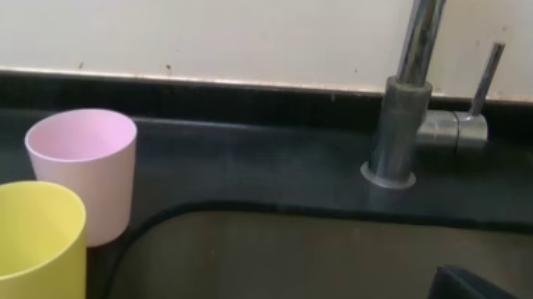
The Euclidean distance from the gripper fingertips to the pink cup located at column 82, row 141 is 26 centimeters.
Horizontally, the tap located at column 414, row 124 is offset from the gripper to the right.
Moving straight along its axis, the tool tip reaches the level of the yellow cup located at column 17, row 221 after 13 centimeters.
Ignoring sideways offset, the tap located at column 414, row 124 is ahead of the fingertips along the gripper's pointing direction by 26 centimeters.
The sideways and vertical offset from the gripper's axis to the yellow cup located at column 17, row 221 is 11 centimeters to the left and 10 centimeters down.
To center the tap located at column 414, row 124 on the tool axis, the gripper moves 16 centimeters to the right and 10 centimeters down.
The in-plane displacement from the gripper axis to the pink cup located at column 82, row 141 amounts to 10 centimeters to the left and 10 centimeters down.
